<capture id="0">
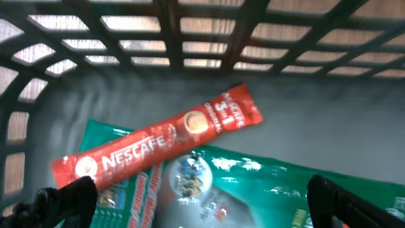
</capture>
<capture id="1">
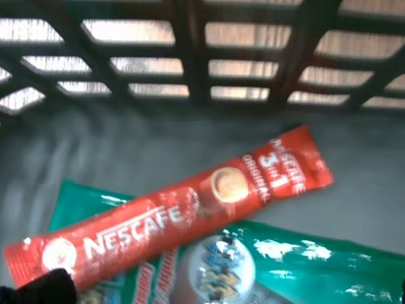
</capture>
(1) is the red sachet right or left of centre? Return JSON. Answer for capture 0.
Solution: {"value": "left"}
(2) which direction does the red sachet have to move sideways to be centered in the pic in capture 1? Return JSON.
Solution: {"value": "right"}
